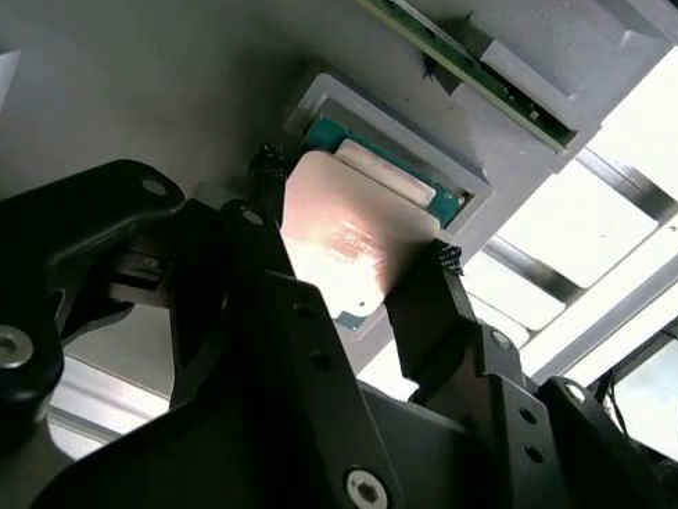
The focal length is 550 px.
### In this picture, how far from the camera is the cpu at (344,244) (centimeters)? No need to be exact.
15 centimeters

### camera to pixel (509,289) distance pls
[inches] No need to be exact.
8 inches

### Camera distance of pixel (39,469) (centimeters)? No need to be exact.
6 centimeters

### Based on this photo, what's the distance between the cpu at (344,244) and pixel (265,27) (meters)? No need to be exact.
0.06 meters

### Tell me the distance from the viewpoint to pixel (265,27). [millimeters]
138 millimeters

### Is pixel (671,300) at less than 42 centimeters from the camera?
yep

